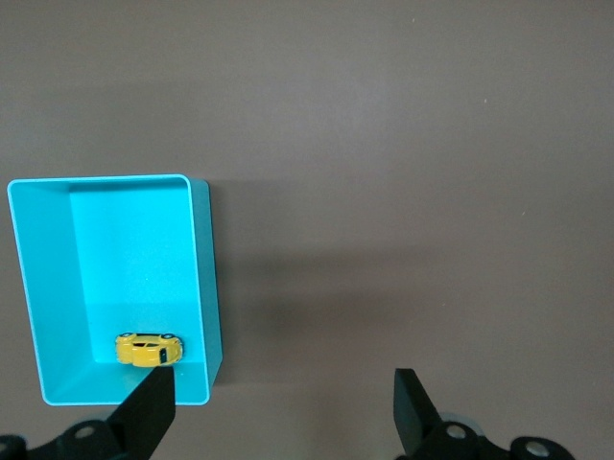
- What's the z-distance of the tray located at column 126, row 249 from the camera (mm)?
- Estimated at 587 mm.
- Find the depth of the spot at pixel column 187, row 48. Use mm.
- The spot at pixel column 187, row 48 sits about 533 mm away.
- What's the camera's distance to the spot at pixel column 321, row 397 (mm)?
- It's about 620 mm away.
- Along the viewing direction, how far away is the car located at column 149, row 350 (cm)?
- I'd estimate 57 cm.
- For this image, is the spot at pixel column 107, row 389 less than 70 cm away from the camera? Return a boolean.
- true
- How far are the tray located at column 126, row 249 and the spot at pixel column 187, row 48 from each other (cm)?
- That's roughly 32 cm.
